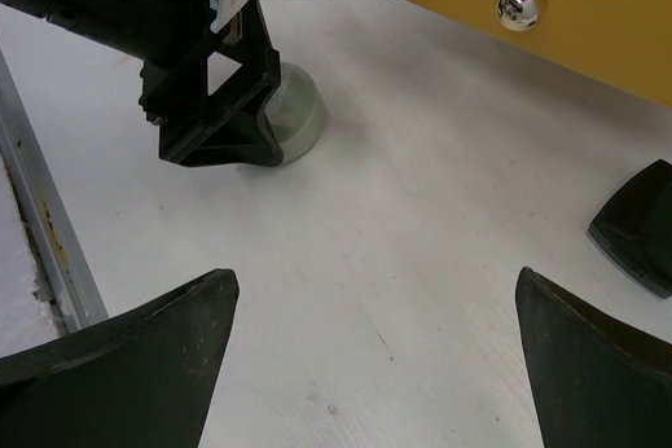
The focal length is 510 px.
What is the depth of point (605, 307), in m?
0.31
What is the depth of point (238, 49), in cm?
27.2
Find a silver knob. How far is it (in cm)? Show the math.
Location: (518, 12)
Edge pixels: (499, 19), (535, 1)
Size in pixels = √((535 - 499)² + (19 - 1)²) = 40 px
True size ≈ 1.7 cm
Distance = focal length × true size / size in pixels = 510 × 1.7 / 40 = 21.7 cm
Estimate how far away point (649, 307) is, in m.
0.30
